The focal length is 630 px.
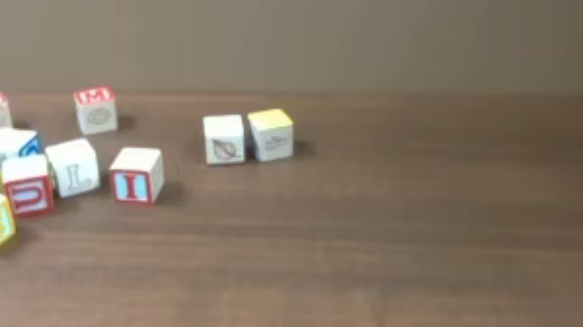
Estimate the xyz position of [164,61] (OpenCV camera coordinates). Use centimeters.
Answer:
(-12.6, -10.2, 62.0)

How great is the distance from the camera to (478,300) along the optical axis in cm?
37.9

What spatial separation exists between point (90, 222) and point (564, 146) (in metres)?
0.391

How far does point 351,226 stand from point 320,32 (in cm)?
23.9

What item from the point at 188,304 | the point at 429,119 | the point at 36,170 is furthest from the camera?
the point at 429,119

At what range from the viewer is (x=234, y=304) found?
37.2cm

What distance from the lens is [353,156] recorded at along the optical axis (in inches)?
20.65

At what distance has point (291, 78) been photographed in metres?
0.633

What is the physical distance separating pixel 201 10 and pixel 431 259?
0.327 metres

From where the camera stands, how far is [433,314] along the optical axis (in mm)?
368

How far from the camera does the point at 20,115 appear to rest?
58.3cm

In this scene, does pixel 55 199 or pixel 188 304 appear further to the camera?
pixel 55 199

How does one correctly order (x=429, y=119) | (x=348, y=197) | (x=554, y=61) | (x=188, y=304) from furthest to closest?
1. (x=554, y=61)
2. (x=429, y=119)
3. (x=348, y=197)
4. (x=188, y=304)

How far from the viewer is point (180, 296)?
1.235ft

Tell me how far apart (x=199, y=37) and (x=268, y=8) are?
0.073 m

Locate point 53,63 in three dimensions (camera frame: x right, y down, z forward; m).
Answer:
(-0.237, -0.100, 0.619)

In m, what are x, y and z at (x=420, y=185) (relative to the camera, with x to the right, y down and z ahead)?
(0.098, 0.016, 0.487)

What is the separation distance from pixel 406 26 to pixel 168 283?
1.155 feet

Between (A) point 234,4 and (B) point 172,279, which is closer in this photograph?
(B) point 172,279

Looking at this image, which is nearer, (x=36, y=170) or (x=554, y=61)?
(x=36, y=170)

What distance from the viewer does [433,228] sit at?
1.441 ft

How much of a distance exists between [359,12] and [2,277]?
385mm

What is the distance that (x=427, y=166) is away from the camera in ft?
1.686
